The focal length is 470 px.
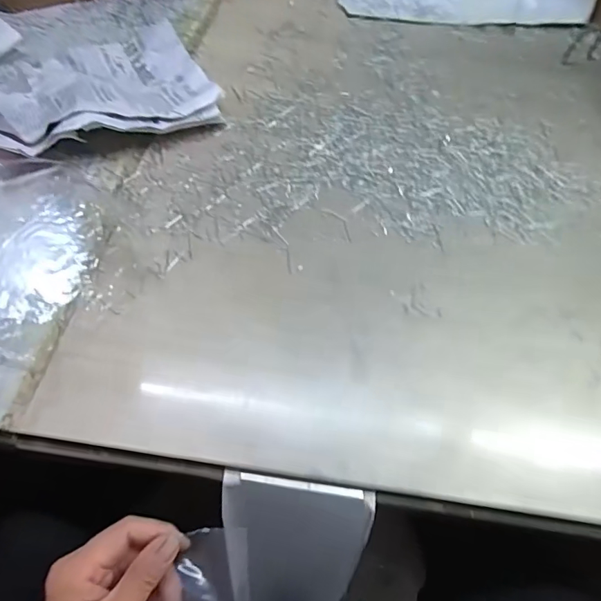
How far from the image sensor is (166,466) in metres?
0.37

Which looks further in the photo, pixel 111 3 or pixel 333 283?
pixel 111 3

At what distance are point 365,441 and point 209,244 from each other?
248mm

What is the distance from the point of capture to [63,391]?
387mm

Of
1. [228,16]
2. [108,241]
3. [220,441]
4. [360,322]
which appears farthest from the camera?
[228,16]

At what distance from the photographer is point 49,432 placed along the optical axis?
1.221 ft

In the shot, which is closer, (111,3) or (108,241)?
(108,241)

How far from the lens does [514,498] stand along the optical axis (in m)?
0.35

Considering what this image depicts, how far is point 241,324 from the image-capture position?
0.43 m

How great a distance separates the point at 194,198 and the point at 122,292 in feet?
0.45

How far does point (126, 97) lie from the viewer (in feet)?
1.88

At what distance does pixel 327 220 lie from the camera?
0.50m

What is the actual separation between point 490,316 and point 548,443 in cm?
12.2

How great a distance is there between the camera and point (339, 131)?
0.58m

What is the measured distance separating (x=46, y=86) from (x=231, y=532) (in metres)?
0.55

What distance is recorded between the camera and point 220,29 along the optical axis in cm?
70.7

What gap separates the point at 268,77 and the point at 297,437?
0.49m

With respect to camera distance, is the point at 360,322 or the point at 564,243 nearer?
the point at 360,322

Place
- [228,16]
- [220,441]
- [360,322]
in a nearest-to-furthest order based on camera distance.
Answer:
1. [220,441]
2. [360,322]
3. [228,16]

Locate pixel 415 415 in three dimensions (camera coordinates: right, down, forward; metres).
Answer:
(0.094, 0.095, 0.377)

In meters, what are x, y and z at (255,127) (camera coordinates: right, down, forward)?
(-0.055, -0.213, 0.583)

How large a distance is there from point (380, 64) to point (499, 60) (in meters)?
0.17

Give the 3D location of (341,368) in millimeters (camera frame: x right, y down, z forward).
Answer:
(36, 59, 403)
